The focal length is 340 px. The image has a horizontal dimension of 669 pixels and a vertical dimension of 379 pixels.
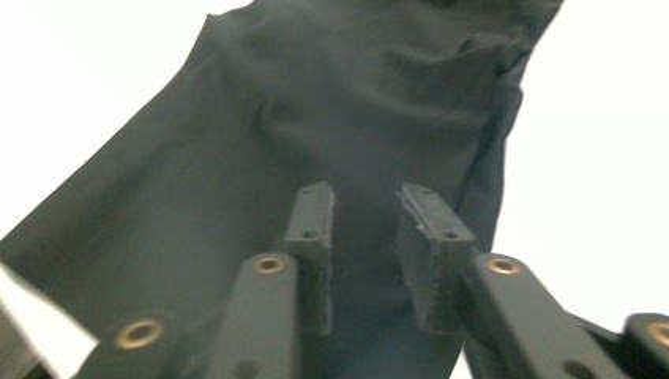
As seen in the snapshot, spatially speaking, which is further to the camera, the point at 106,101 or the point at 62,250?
the point at 106,101

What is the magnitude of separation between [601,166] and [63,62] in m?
0.36

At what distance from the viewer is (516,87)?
0.22m

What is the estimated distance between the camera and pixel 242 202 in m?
0.18

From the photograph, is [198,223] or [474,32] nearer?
[198,223]

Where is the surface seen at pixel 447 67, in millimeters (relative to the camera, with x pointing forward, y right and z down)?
(225, 74, -80)

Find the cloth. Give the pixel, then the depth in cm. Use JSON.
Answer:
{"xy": [316, 142], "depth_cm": 19.6}

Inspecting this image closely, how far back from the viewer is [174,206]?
177 millimetres

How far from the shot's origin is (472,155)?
0.644 ft

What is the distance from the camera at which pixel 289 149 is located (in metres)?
0.20

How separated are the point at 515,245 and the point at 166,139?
0.636 ft

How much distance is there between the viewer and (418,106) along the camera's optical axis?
21.5cm

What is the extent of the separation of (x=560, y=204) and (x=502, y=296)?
0.14 m

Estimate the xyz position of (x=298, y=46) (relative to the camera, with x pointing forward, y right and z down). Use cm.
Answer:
(23.6, -2.4, -9.8)

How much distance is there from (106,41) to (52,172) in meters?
0.13

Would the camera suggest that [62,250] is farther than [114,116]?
No

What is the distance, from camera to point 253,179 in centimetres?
18.6

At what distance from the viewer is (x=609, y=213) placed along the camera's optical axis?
17.0 cm
